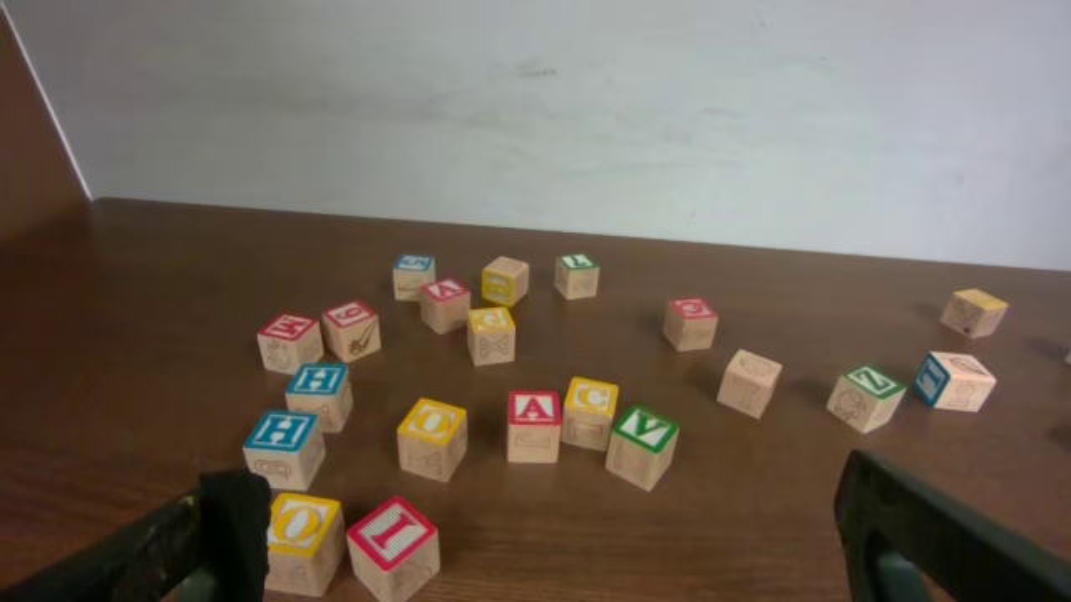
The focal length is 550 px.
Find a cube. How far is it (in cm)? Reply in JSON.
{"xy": [954, 382], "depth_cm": 37.4}
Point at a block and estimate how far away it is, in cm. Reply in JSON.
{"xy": [432, 428], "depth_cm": 30.0}
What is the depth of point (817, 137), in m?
0.556
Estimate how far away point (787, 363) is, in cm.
42.7
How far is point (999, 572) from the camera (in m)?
0.061
